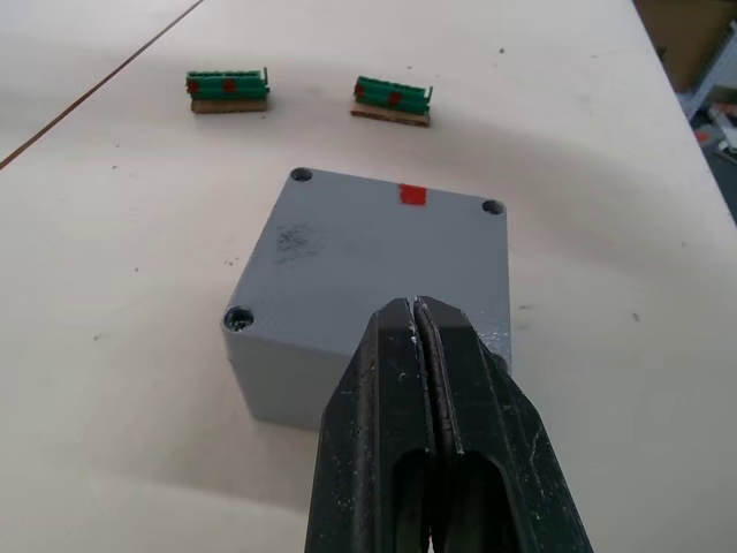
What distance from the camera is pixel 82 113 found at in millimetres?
263

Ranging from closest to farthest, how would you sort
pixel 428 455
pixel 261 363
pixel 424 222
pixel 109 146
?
pixel 428 455, pixel 261 363, pixel 424 222, pixel 109 146

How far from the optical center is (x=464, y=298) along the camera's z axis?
0.419 feet

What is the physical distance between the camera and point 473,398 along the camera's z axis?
0.208 feet

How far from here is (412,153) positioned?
0.871 ft

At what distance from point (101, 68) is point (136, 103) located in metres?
0.051

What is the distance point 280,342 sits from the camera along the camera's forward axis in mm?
115

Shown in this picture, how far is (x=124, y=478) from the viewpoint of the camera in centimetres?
14.1

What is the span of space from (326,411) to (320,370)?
0.181 feet

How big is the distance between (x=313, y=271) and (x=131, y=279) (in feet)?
0.339

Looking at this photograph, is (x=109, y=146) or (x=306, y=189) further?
(x=109, y=146)

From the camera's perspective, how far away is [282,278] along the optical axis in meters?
0.127

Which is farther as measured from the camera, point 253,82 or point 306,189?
point 253,82

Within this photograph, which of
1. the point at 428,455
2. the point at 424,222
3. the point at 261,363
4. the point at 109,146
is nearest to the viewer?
the point at 428,455

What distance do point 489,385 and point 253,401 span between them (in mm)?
97

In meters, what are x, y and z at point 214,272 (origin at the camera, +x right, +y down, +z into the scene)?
(-0.066, -0.002, 0.197)

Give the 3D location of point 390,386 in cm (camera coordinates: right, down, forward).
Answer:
(0.3, 1.6, 6.6)

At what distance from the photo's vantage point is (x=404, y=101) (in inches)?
11.12

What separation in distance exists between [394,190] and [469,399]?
0.341ft

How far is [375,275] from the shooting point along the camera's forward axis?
0.427 ft

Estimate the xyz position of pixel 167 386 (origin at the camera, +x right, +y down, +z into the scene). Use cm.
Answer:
(-7.1, 3.9, 16.1)

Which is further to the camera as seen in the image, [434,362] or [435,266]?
[435,266]
